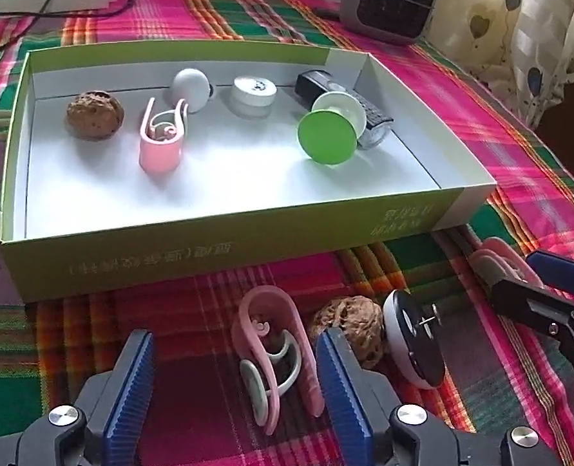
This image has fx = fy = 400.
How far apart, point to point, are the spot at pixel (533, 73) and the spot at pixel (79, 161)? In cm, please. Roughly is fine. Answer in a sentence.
The distance separating the spot at pixel (533, 73) and the spot at pixel (79, 161) is roughly 67 cm.
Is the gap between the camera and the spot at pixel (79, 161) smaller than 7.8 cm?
No
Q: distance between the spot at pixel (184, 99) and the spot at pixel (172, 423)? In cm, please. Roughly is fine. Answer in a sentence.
In the real scene, the spot at pixel (184, 99) and the spot at pixel (172, 423) are separated by 16 cm, point to point.
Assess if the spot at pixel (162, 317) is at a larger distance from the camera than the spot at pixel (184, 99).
No
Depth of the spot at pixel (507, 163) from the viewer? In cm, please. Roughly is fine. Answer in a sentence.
From where the picture was taken, the spot at pixel (507, 163) is about 31 cm away.
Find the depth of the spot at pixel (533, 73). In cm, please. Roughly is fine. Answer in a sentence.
Seen from the camera, the spot at pixel (533, 73) lies at a depth of 53 cm.
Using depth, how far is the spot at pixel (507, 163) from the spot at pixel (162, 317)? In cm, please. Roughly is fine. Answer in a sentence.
The straight-line distance between the spot at pixel (507, 163) and the spot at pixel (162, 317) is 32 cm.
